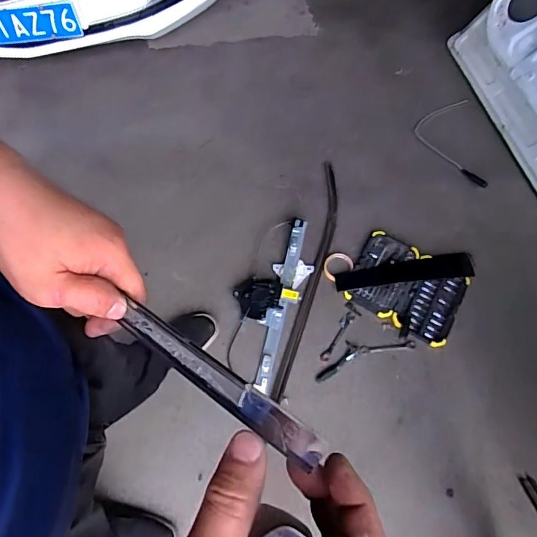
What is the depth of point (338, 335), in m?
1.30
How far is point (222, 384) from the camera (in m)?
0.28
